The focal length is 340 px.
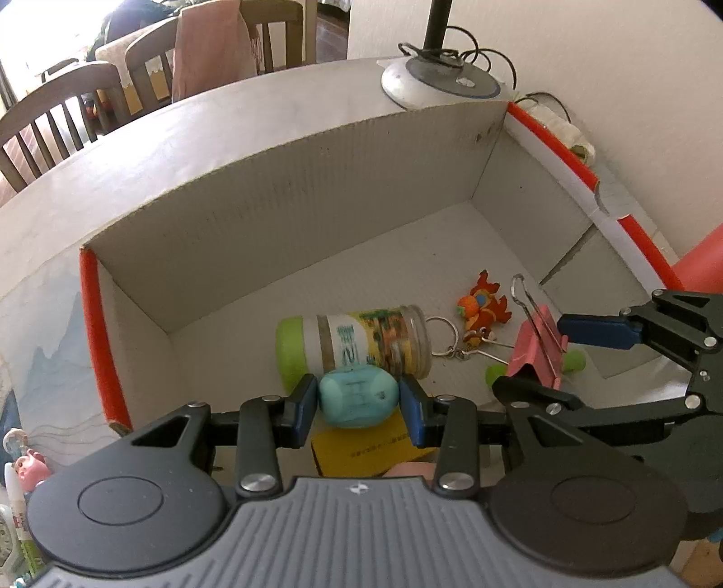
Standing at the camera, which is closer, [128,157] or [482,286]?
[482,286]

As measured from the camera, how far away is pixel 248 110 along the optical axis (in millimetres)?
331

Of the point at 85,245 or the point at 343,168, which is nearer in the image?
the point at 85,245

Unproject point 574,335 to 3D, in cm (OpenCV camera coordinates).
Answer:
(12.8, 2.0, 17.2)

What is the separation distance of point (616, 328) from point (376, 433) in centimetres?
14.0

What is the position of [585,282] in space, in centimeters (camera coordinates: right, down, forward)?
(16.0, -1.5, 20.0)

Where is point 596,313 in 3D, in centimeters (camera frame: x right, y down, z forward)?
(17.1, 0.7, 19.9)

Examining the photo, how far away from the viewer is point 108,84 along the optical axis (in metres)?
0.463

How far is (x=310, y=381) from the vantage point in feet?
0.444

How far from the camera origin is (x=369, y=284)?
235 mm

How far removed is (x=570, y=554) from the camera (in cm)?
3.5

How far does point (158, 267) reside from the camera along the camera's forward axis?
15.6cm

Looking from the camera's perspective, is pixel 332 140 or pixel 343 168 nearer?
pixel 332 140

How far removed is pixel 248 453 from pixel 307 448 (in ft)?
0.406

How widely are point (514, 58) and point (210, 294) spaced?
1.970ft

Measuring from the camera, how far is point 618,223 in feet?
0.512

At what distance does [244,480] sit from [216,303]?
169mm

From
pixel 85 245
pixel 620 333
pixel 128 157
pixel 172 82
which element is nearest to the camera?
pixel 85 245

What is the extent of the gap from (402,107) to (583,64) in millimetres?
316

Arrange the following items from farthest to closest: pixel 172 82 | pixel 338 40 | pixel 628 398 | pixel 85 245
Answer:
pixel 338 40
pixel 172 82
pixel 628 398
pixel 85 245

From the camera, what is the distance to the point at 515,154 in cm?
20.8

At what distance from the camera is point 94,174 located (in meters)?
0.278

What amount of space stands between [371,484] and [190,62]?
34.94 inches
